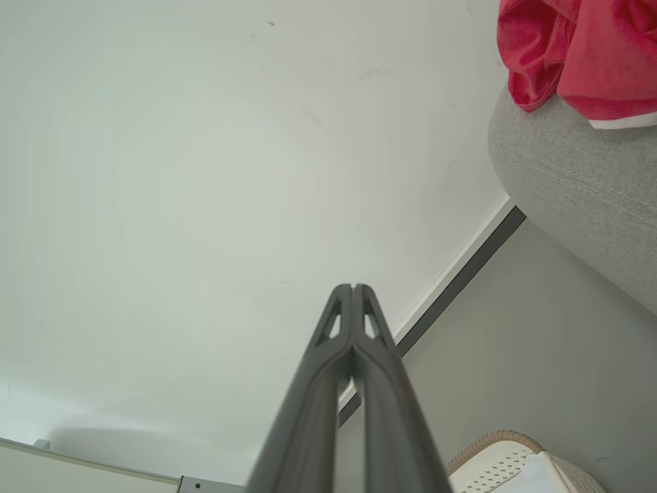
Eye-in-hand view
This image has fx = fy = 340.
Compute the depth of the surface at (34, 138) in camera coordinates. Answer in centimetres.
53.7 centimetres.

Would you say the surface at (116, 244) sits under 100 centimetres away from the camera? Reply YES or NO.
YES.

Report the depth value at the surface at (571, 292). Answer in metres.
0.476 metres.

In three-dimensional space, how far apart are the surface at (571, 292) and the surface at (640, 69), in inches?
Around 17.4 inches, point to point.

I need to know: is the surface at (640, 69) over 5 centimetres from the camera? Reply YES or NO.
YES.

